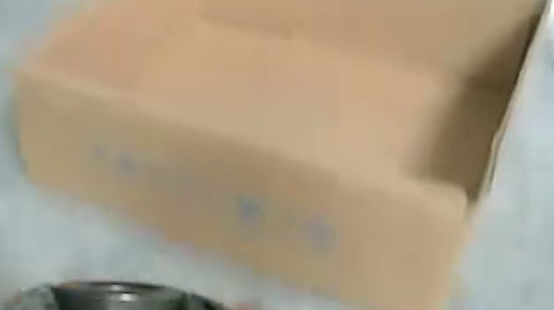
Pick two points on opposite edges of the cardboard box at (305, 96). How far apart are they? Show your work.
Actual size ≈ 16.6 cm
Opposite edges: (71, 15), (494, 161)
Size in pixels = √((494 - 71)² + (161 - 15)²) = 447 px
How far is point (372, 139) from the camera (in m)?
0.314
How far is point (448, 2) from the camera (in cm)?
33.7
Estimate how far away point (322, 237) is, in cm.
24.7
